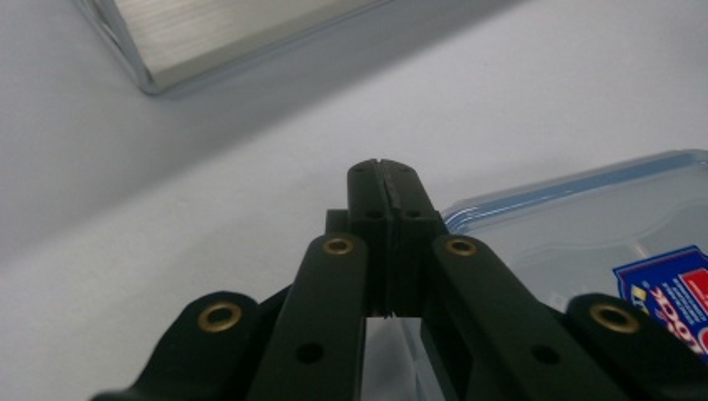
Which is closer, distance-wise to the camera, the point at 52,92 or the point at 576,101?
the point at 52,92

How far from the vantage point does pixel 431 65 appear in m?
0.20

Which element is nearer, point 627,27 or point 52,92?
point 52,92

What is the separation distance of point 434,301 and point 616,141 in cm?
17.4

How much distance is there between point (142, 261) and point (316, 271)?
91mm

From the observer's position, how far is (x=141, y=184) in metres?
0.14

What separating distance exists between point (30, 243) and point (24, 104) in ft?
0.23

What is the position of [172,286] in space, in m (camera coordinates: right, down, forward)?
(-0.064, 0.030, 0.127)

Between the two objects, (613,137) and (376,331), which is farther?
(613,137)

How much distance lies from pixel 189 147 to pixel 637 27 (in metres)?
0.30

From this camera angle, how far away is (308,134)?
168mm

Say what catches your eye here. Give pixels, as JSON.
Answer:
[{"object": "lid", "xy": [585, 224]}]

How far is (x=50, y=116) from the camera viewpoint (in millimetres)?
156

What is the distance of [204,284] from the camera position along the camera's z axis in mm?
129

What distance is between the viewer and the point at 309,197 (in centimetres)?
15.2

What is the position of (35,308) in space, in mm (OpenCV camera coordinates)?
(-105, 35, 118)

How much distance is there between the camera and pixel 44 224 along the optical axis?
13.2 centimetres

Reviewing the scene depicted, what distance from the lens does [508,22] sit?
0.23 m
